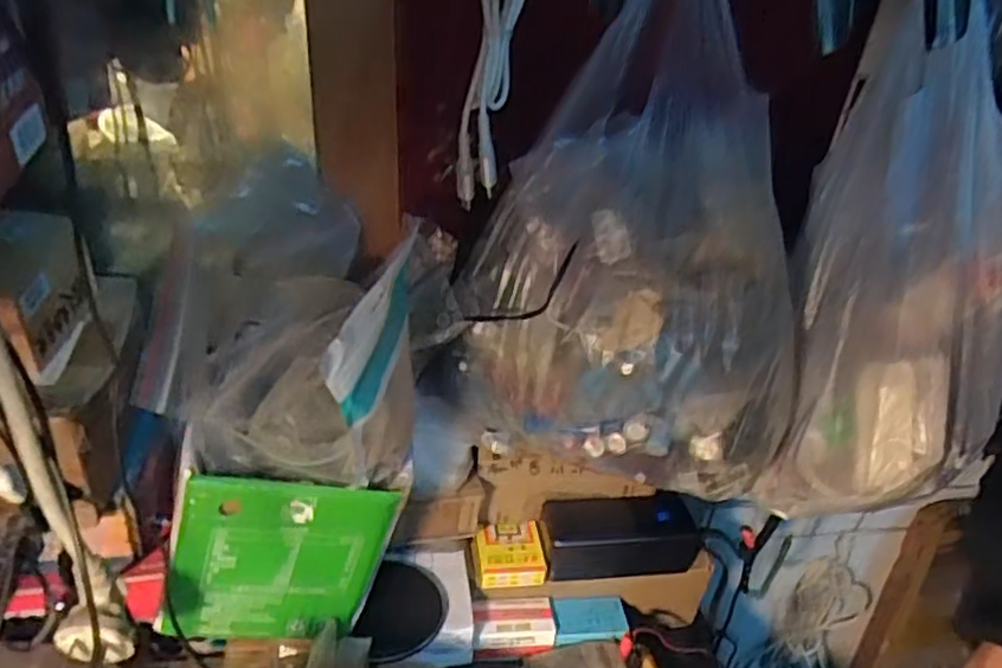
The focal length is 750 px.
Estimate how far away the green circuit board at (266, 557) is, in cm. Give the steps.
Opposite edges: (169, 554), (385, 554)
Physical size ≈ 13.5 cm
Apparent size = 385 − 169 = 216 px
Distance from the camera = focal length × physical size / apparent size = 750 × 13.5 / 216 = 46.9 cm
